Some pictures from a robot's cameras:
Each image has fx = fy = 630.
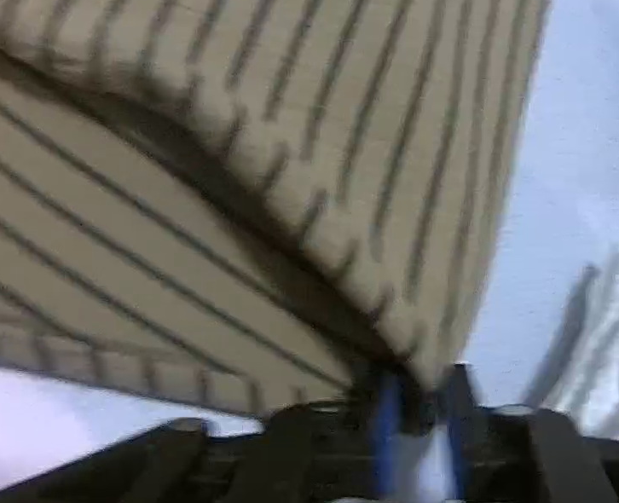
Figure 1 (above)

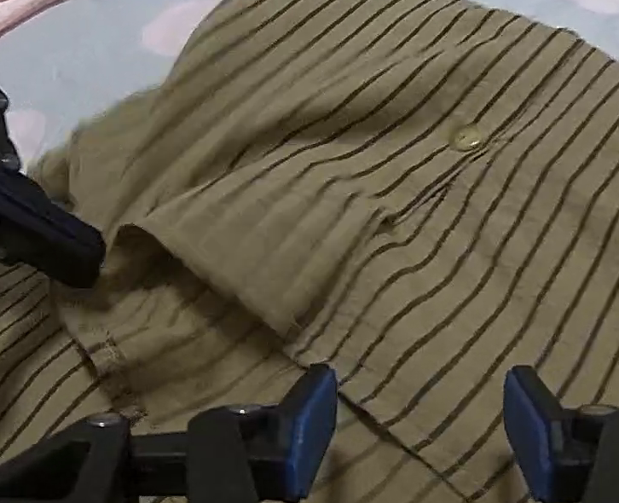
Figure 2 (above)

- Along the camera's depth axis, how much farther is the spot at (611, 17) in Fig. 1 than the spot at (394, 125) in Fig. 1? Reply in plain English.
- The spot at (611, 17) in Fig. 1 sits 2.9 inches further back.
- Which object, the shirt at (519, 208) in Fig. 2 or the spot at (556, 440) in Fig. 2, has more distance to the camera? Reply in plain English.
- The shirt at (519, 208) in Fig. 2 is the farther one.
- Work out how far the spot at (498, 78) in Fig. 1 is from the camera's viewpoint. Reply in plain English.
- Close to 7.4 inches.
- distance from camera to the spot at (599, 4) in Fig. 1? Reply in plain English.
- Looks like 9.4 inches.
